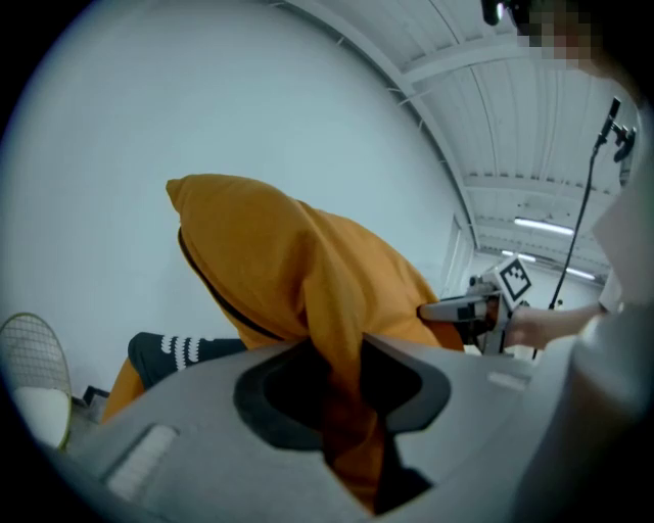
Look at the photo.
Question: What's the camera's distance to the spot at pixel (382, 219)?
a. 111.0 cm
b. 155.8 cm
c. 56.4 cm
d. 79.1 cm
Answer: a

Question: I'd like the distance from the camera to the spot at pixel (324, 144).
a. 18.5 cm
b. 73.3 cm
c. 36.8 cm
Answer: b

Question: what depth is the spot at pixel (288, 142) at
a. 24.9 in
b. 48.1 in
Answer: a

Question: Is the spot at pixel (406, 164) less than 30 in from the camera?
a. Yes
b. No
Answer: b

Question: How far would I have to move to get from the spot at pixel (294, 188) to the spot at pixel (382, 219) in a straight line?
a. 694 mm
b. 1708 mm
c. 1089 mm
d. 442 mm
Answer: a

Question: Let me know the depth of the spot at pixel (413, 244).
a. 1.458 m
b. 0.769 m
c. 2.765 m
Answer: a

